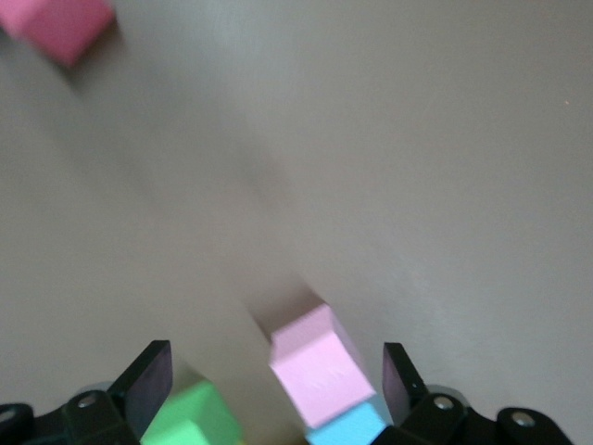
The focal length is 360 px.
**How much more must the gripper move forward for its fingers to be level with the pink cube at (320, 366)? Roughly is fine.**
Approximately 11 centimetres.

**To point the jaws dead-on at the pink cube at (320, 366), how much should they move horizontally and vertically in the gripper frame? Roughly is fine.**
3 centimetres right / 5 centimetres down.

